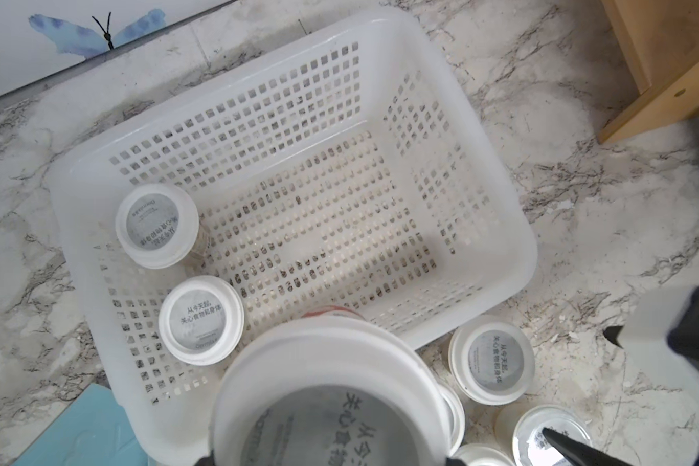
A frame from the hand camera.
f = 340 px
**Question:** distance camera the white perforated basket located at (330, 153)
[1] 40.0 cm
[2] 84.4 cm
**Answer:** 1

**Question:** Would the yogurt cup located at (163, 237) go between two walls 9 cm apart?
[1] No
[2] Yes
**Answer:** 2

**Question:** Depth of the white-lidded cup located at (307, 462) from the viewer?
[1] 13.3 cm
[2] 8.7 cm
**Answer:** 2

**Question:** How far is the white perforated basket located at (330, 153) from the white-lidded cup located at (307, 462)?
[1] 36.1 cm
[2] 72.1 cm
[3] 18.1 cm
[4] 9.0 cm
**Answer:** 1

